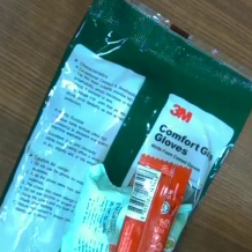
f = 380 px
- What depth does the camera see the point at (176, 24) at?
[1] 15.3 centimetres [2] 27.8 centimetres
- 2
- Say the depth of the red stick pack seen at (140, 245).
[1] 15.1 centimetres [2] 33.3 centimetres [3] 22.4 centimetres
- 3
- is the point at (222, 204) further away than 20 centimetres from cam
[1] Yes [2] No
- 1
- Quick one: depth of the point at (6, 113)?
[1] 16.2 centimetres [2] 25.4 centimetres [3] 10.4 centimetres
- 2
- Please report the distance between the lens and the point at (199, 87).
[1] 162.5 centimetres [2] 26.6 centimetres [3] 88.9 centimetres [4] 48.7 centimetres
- 2
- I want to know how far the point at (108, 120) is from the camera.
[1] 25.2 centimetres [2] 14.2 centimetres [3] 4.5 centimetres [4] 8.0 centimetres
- 1
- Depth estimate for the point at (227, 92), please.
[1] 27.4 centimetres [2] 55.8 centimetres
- 1
